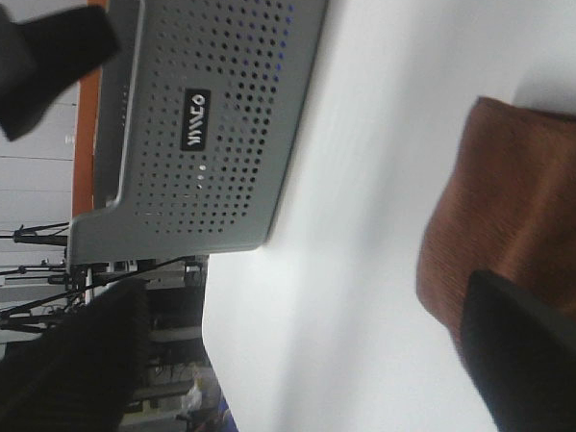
* **the towel @ [522, 202] L/R of the jaws:** right
* **the basket @ [206, 114] ahead of fingertips along the tool axis (mm):** 275
* **the basket @ [206, 114] horizontal offset from tool tip (mm; count left as positive):** 70
